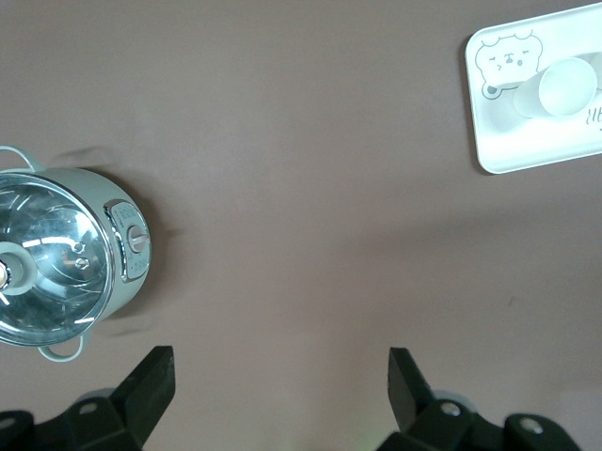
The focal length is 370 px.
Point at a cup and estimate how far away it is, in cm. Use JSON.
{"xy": [557, 93], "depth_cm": 50.1}
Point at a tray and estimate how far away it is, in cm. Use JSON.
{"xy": [513, 141], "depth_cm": 57.8}
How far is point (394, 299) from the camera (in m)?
0.627
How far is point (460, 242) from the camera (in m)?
0.609
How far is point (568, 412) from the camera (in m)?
0.658
